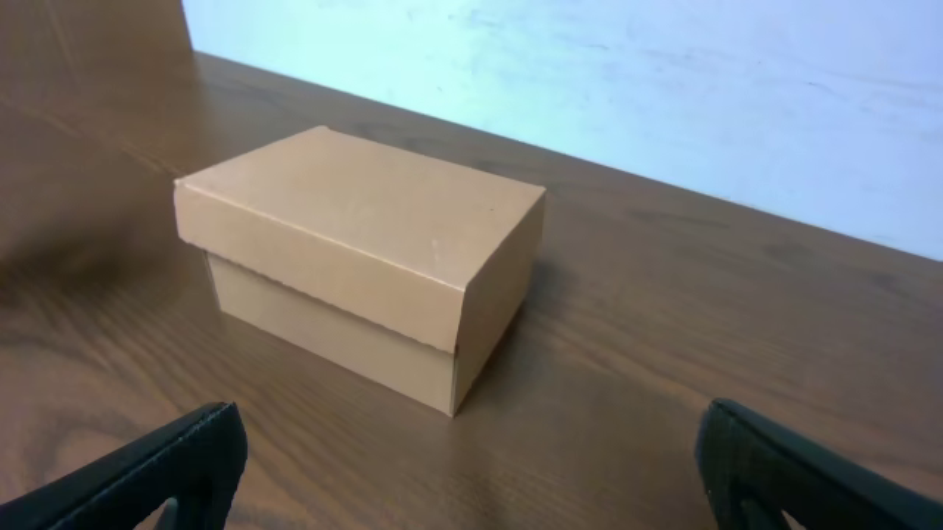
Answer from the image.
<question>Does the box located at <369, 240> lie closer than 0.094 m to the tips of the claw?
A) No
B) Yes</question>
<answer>A</answer>
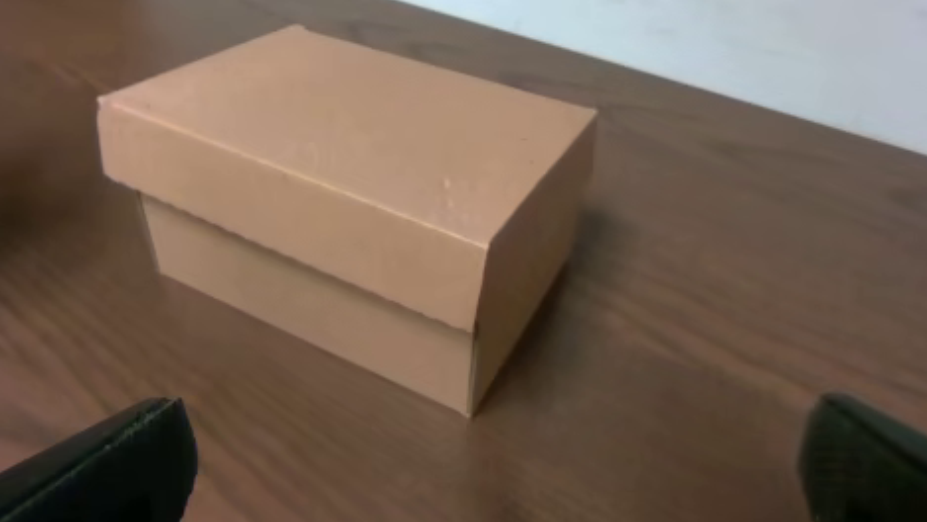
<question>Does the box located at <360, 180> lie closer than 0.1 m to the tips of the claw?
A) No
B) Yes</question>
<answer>A</answer>
